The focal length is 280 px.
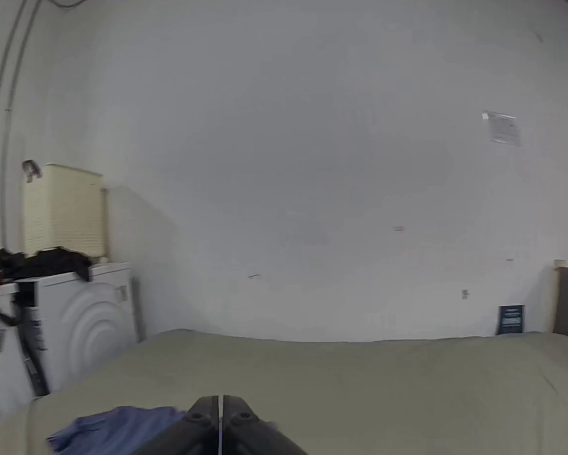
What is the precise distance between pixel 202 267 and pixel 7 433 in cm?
104.6

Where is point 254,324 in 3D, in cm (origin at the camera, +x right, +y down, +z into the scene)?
(-12.8, 44.0, 121.5)

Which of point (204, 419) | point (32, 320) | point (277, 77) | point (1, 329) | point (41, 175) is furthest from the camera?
point (277, 77)

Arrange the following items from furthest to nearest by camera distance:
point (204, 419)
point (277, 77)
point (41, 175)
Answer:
1. point (277, 77)
2. point (41, 175)
3. point (204, 419)

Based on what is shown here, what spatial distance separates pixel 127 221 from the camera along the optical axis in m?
1.32

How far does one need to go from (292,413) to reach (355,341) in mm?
674

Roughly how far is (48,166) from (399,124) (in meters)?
1.57

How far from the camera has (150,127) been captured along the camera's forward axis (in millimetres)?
1328

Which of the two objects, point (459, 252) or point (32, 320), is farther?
point (459, 252)

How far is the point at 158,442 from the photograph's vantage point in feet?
0.19

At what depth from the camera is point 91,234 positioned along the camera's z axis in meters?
1.16

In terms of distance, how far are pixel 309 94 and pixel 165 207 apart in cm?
88.4

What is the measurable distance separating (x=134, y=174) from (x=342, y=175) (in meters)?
1.04

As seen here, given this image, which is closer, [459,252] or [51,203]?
[51,203]

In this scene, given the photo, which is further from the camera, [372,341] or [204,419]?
[372,341]

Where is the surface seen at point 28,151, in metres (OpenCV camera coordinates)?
(-1.631, -0.619, 1.296)

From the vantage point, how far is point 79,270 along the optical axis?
83.4cm

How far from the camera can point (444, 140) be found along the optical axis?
1.17 meters

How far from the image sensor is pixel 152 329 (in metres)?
1.28

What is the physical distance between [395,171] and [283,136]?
51.7cm

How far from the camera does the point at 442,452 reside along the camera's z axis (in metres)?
0.38

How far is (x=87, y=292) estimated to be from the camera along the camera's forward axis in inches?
33.81

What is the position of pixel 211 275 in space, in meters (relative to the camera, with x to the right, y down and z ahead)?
(-0.338, 0.219, 1.255)
